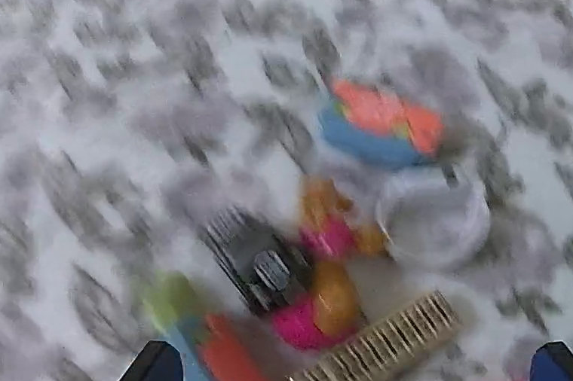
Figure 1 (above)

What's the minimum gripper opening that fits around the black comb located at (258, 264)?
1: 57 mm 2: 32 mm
2
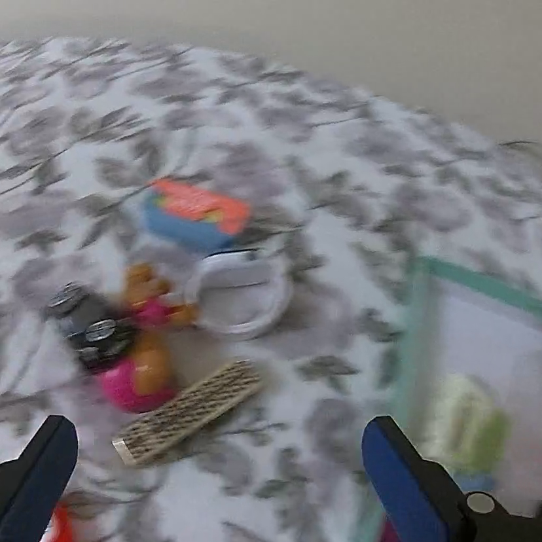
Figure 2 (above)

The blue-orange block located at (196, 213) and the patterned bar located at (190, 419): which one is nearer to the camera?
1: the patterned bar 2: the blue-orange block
1
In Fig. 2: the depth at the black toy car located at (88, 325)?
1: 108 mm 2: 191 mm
2
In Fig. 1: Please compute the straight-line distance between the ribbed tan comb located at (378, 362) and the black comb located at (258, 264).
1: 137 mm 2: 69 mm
2
